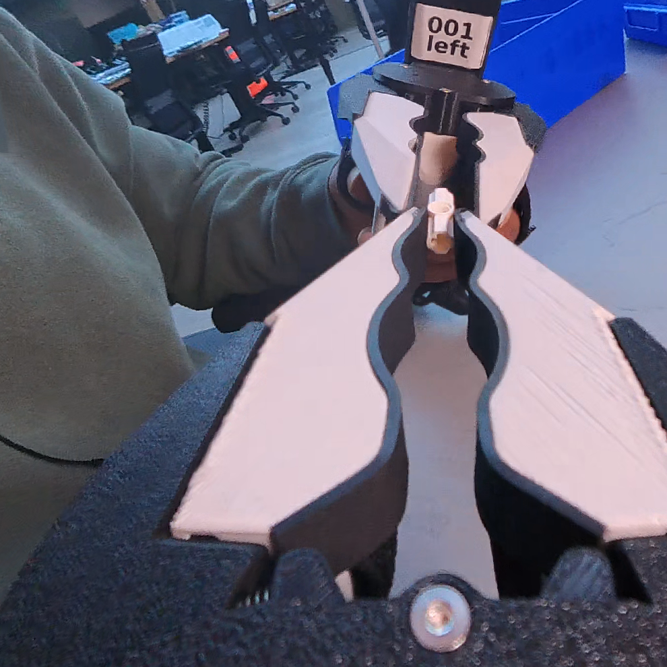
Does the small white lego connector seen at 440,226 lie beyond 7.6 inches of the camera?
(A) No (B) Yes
(A) No
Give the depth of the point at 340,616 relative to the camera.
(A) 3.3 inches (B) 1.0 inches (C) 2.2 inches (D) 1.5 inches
(C) 2.2 inches
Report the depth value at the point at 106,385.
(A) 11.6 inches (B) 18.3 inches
(A) 11.6 inches
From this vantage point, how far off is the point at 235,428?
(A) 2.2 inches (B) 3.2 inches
(B) 3.2 inches
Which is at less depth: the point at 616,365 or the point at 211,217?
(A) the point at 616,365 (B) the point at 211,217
(A) the point at 616,365
